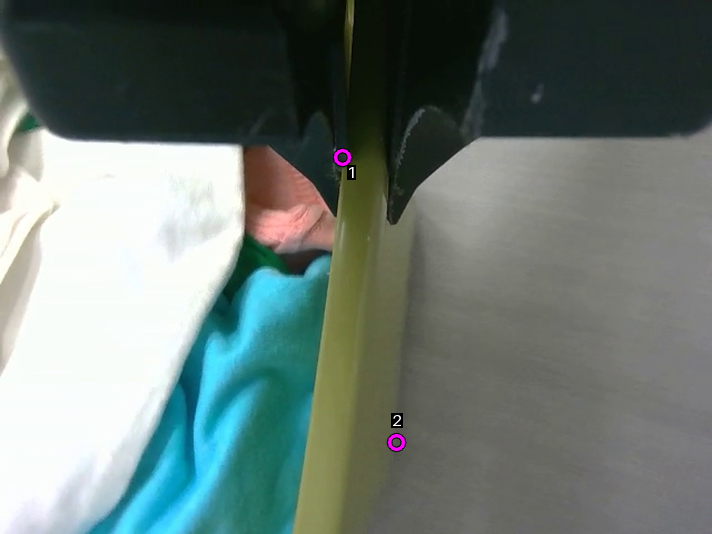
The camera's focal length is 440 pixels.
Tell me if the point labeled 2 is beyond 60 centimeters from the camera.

No

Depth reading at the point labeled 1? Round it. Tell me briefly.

Its depth is about 9 centimeters.

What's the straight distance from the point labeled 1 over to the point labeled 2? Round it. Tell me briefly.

~19 centimeters

